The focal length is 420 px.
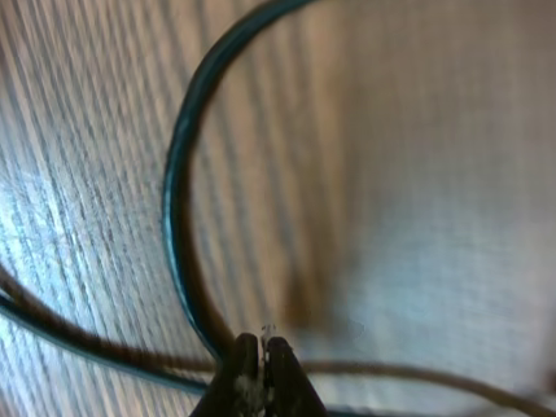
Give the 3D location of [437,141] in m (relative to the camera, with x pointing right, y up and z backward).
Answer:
(0.039, 0.016, -0.103)

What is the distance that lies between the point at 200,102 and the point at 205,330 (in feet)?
0.192

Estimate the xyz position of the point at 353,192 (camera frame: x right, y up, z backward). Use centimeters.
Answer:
(1.8, 0.4, -10.5)

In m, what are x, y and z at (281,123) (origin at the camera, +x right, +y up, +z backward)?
(0.001, 0.020, -0.100)

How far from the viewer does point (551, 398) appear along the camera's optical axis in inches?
4.71

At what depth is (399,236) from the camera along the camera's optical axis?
0.108m

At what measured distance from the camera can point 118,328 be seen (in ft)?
0.361

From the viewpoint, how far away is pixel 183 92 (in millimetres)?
98

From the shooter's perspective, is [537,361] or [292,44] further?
[537,361]

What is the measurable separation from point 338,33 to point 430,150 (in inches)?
1.41

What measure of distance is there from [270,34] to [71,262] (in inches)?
2.94

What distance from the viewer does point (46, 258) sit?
105 millimetres

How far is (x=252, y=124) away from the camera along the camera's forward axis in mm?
100

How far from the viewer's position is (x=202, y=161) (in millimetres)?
102

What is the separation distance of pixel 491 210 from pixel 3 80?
123 millimetres

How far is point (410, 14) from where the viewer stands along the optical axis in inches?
3.80

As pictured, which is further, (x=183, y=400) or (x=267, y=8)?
(x=183, y=400)

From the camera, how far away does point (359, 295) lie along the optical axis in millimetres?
111

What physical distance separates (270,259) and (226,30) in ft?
0.184

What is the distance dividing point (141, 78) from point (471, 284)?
9.7 centimetres
